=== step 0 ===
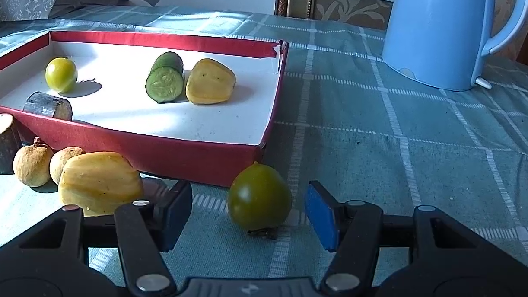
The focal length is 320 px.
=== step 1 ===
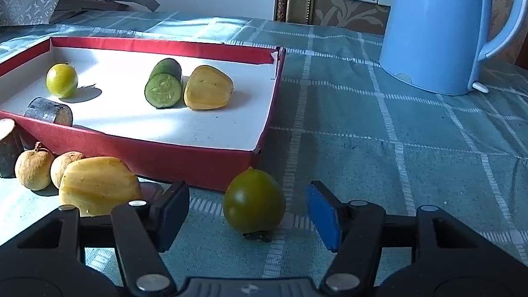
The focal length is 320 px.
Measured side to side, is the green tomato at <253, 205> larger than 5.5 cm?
no

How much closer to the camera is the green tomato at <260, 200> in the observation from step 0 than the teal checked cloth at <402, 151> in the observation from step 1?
9.5 cm

